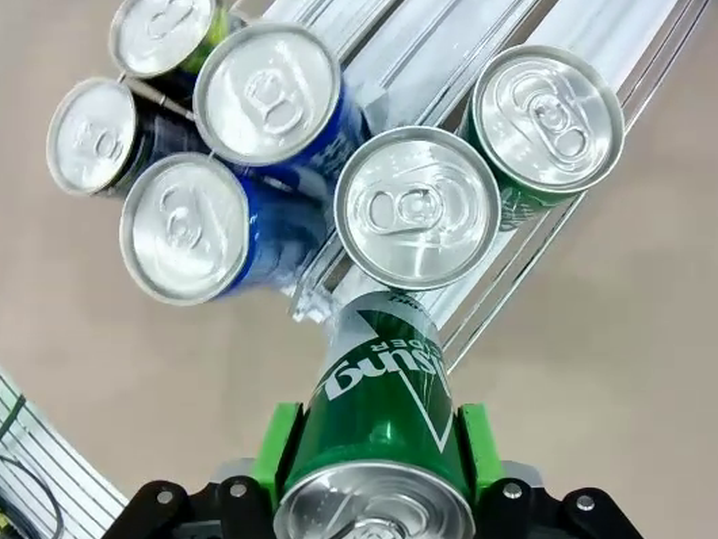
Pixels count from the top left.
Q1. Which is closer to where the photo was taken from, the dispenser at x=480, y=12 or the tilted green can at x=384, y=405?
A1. tilted green can

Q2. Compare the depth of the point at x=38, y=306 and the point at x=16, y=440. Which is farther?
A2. point at x=16, y=440

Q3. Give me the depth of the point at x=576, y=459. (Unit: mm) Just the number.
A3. 284

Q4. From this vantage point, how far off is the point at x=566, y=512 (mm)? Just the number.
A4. 90

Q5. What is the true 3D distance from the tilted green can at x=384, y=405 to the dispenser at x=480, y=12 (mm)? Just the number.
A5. 262

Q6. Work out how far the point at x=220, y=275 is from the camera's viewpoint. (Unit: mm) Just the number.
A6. 162

